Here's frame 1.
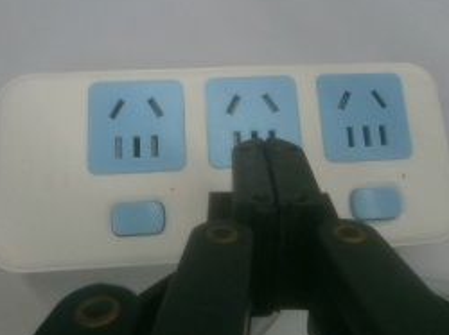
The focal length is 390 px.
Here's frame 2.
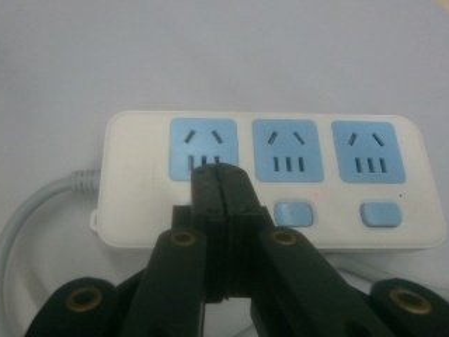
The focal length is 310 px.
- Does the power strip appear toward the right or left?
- right
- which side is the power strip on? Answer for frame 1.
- left
